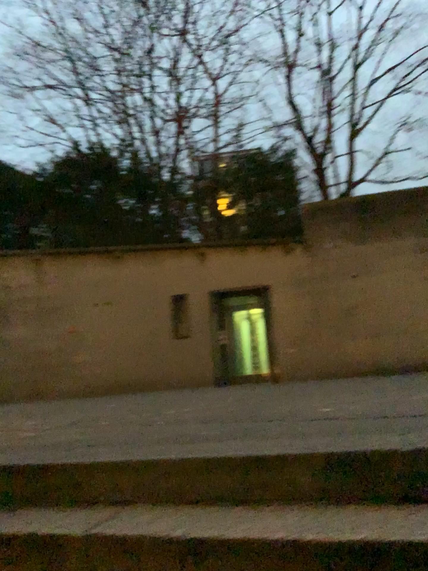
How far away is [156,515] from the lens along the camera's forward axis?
155 cm

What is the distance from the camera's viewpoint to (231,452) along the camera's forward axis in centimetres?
176

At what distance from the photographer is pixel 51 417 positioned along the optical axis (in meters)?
4.41

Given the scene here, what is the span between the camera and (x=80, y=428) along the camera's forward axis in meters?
3.93

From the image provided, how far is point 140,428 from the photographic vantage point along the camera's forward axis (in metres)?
3.49

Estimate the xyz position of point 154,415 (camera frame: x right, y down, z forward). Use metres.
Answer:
(-0.51, 1.16, 4.09)

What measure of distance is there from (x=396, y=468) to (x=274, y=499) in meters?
0.42

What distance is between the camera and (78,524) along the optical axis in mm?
1583

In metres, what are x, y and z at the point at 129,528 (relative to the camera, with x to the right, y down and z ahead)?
(-0.27, 0.79, 1.51)

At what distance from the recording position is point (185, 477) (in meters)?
1.75

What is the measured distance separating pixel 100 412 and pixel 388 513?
3.60m

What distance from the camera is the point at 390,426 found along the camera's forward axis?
1.76 m

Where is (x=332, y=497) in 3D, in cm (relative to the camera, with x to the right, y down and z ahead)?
(39, 71, 155)

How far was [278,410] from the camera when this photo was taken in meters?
4.00

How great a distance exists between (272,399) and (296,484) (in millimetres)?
2782
